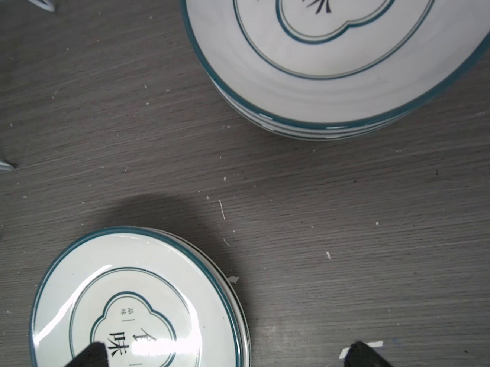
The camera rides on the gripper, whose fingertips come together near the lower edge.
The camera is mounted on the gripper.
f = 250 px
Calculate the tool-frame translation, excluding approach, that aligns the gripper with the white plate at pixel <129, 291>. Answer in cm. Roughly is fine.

left: 8 cm and down: 5 cm

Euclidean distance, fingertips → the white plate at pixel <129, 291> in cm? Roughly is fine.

roughly 13 cm

